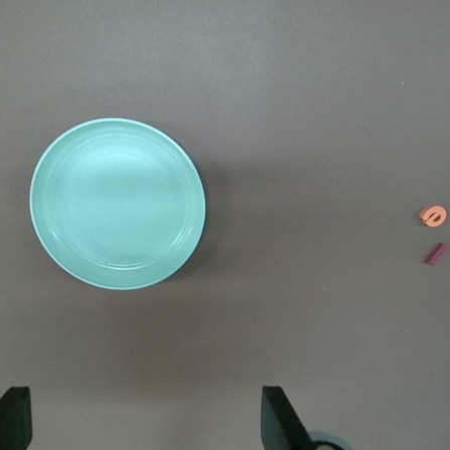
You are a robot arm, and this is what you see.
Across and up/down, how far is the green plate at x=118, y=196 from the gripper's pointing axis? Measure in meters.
left 0.05 m / up 0.09 m
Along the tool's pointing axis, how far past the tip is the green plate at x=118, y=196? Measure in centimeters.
30 cm
